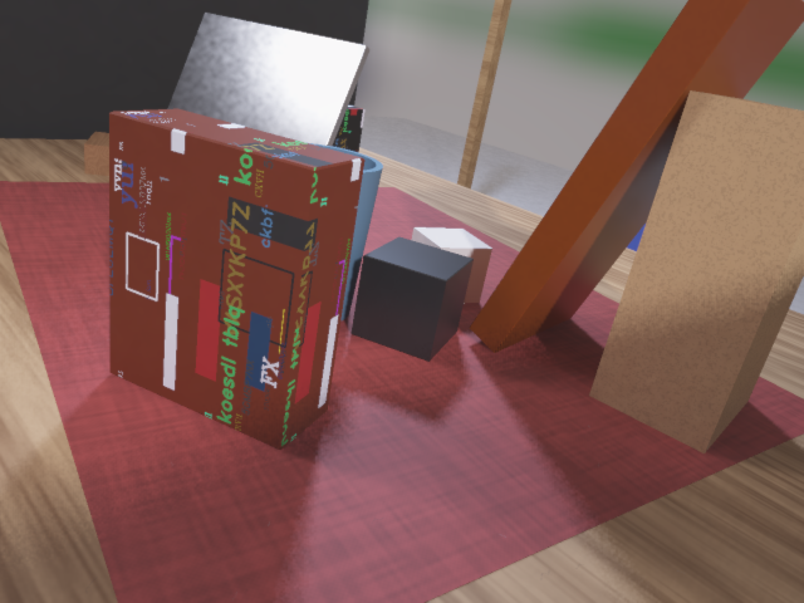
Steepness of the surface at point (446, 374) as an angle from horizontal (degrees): 0
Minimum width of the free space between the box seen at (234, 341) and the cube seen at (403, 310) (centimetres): 7.7
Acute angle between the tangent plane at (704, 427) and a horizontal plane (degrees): 90
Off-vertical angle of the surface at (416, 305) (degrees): 0
